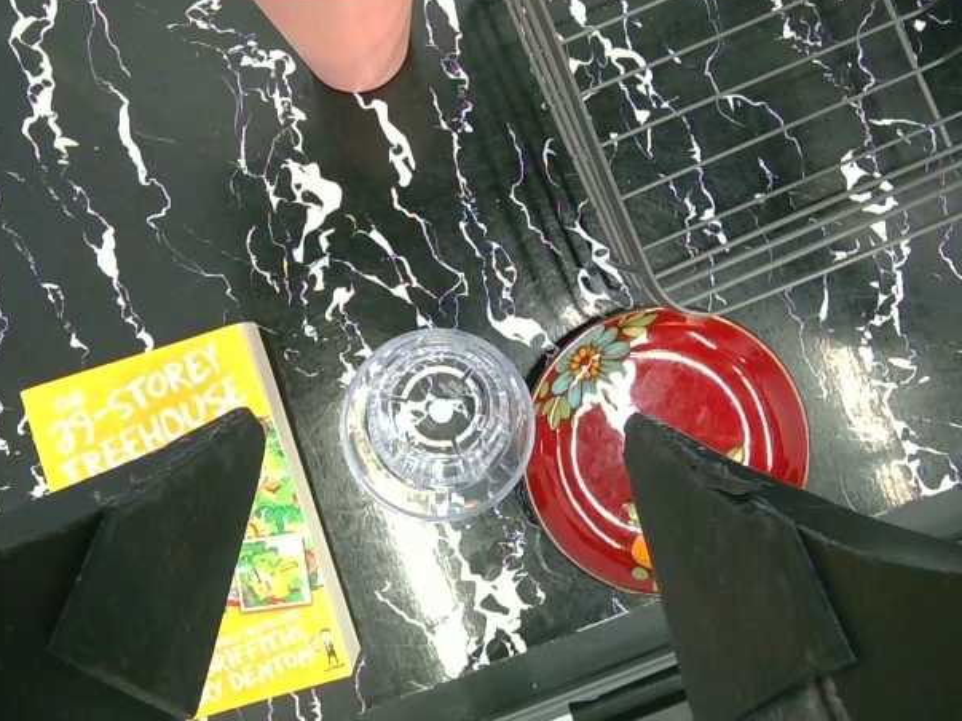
Q: To grab the colourful book @ 286,640, should the gripper head left or right in the camera's view?
[1] right [2] left
A: 2
Q: If this picture were rotated 90 degrees counterclockwise, which of the colourful book @ 286,640 or the salmon-pink cup @ 340,7 would be further left?
[1] the salmon-pink cup [2] the colourful book
A: 1
Q: Which side of the salmon-pink cup @ 340,7 is its far side from the gripper, left or right, as the camera sees it?
[1] left [2] right
A: 1
Q: If a printer prints this photo starting from its bottom edge, which of the colourful book @ 286,640 or the salmon-pink cup @ 340,7 gets printed first?
[1] the salmon-pink cup [2] the colourful book
A: 2
